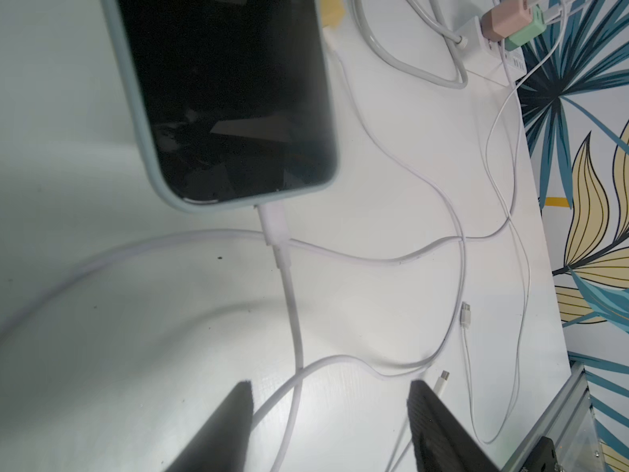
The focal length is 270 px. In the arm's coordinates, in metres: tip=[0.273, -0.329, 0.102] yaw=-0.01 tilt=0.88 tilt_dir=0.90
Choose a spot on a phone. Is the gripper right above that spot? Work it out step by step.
Phone: at (222, 64)
Going straight down, the gripper lands at: (244, 349)
Gap right in the picture ≈ -0.044 m
Gap up in the picture ≈ 0.099 m
Picture right, in the arm's axes = (cos(yaw), sin(yaw)) = (cos(-0.01), sin(-0.01)) = (1.000, -0.010)
Picture up, in the arm's axes = (-sin(yaw), cos(yaw)) = (0.010, 1.000)
Move = gap right * picture right + gap up * picture up = -0.044 * (1.000, -0.010) + 0.099 * (0.010, 1.000) = (-0.043, 0.099) m
Goal = tip + move = (0.273, -0.329) + (-0.043, 0.099) = (0.230, -0.230) m
Length of the move = sqrt((-0.043)^2 + 0.099^2) = 0.108 m
Lined up (within 0.02 m)? 0.108 >= 0.02, so no
